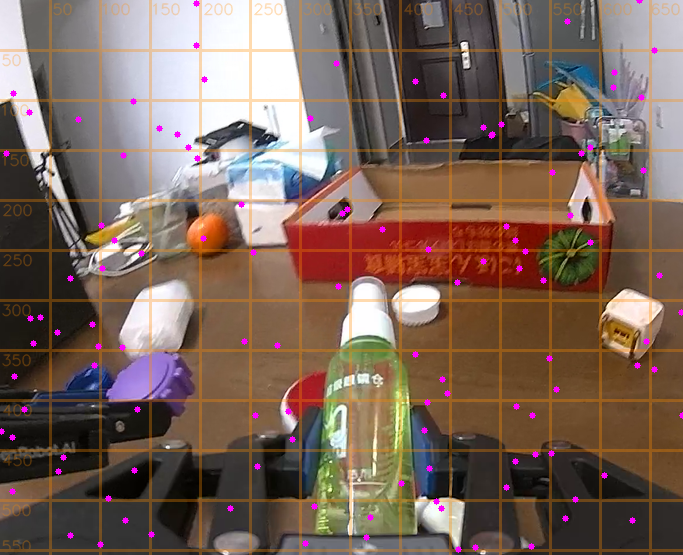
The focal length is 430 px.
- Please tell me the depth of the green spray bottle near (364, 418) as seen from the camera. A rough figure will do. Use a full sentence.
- The distance from the camera to the green spray bottle near (364, 418) is 0.12m.
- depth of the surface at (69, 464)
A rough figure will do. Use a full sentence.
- From where the picture was taken, the surface at (69, 464) is about 0.11m away.
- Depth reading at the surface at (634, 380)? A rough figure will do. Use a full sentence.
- In this image, the depth of the surface at (634, 380) is roughly 0.25m.
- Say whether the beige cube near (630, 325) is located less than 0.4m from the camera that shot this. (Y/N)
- Y
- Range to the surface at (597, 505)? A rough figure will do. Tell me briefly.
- The depth of the surface at (597, 505) is 0.06m.
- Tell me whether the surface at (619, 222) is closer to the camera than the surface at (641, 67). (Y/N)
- Y
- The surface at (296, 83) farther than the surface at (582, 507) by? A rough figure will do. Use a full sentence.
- The extra depth of the surface at (296, 83) over the surface at (582, 507) is 2.62m.
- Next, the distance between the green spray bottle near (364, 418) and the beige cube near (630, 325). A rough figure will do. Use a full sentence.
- The straight-line distance between the green spray bottle near (364, 418) and the beige cube near (630, 325) is 0.25m.
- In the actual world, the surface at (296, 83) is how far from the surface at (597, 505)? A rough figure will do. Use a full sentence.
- The distance of the surface at (296, 83) from the surface at (597, 505) is about 2.96m.
